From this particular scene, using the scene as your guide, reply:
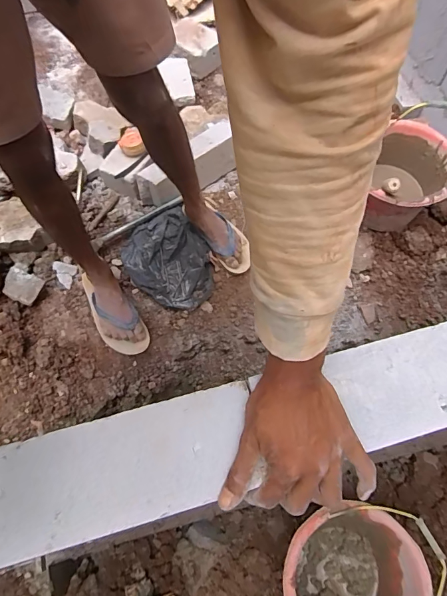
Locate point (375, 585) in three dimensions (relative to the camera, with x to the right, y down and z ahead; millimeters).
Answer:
(355, 671, 917)

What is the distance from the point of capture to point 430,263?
1.145 meters

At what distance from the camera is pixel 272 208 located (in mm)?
266

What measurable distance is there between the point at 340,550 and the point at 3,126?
1.113m

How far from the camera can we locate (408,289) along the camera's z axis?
3.747ft

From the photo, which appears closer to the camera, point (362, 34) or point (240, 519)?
point (362, 34)

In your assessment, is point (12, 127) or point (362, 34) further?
point (12, 127)

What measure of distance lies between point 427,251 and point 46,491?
43.68 inches

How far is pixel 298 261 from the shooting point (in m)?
0.285

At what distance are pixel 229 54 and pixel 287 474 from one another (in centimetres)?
30.8

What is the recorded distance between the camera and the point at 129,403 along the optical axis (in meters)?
1.015

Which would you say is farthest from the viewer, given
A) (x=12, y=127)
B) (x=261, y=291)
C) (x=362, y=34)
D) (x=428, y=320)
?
(x=428, y=320)

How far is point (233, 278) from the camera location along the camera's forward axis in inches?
43.47

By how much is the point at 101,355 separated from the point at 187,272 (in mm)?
319

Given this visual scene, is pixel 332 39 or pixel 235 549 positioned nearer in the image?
pixel 332 39

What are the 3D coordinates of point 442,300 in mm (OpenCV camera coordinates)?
(672, 7, 1206)

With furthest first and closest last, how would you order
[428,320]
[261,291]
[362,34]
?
[428,320]
[261,291]
[362,34]

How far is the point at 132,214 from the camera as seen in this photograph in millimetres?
1157

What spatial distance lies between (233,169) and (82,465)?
1.048 metres

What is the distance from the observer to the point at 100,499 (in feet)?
1.152

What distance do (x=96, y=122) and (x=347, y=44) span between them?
3.997ft

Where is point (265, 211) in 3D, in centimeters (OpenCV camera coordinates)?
(2.9, -6.0, 27.1)

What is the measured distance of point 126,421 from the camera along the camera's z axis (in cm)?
37.8
